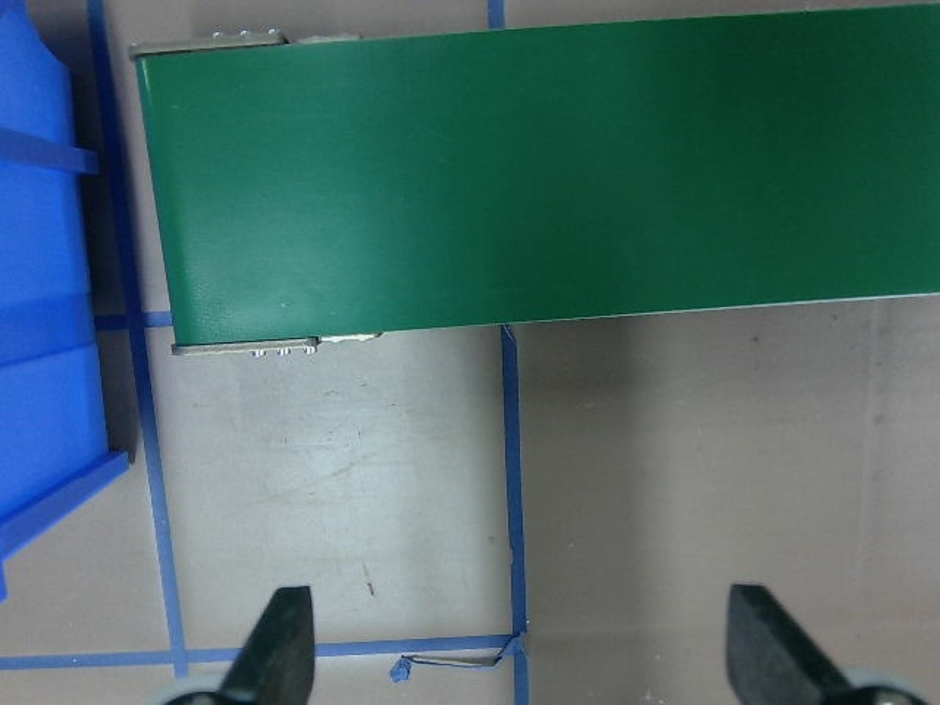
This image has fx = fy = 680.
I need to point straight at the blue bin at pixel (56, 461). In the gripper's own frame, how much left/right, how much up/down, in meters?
Left by 0.247 m, down by 0.026 m.
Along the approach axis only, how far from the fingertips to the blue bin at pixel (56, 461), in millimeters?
Approx. 220 mm.
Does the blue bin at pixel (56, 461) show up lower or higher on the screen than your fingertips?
Higher.
